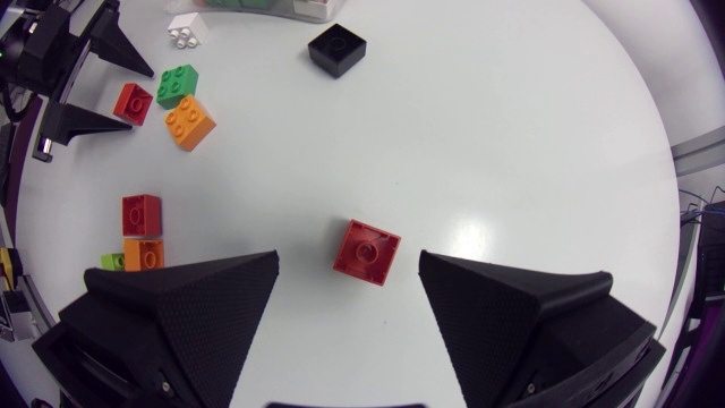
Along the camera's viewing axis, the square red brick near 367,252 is 0.153 m out.
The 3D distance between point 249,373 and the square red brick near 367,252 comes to 0.138 m.
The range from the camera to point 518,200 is 0.176 m.
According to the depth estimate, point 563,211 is 0.176 m from the camera.
